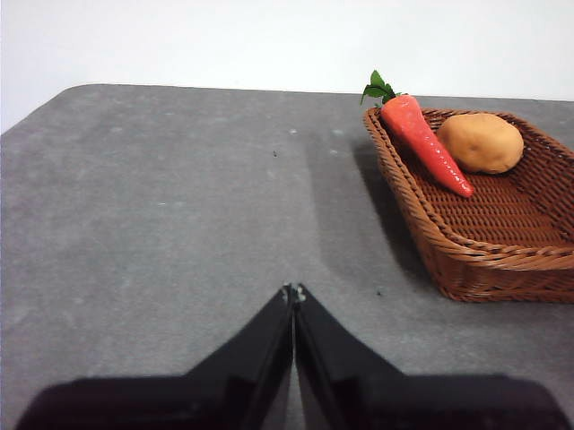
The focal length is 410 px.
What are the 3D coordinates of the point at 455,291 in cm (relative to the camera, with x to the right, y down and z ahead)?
(11.6, 5.5, 29.5)

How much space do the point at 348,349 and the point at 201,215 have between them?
304 mm

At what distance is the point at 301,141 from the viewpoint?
0.53 meters

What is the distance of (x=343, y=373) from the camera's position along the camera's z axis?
0.08 meters

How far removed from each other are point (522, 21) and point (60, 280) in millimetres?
789

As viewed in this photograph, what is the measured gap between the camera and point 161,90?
0.69 meters

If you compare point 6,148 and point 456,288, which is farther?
point 6,148

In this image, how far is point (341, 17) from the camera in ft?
2.20

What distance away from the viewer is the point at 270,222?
1.222 feet

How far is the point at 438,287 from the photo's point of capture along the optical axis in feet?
1.01

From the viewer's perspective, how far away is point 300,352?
0.364 ft

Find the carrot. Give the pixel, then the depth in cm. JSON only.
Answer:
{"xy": [421, 138], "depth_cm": 42.7}

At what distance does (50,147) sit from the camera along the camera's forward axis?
47.3 cm

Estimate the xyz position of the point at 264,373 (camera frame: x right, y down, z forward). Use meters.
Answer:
(-0.006, 0.031, 0.081)

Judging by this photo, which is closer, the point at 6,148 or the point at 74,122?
the point at 6,148

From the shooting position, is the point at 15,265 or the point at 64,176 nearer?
the point at 15,265

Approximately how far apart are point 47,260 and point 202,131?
11.11 inches

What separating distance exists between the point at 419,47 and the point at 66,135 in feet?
1.88

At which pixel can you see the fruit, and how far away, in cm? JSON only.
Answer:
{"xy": [480, 142], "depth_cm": 43.0}

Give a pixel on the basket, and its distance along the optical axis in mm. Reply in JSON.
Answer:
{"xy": [502, 228], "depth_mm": 370}
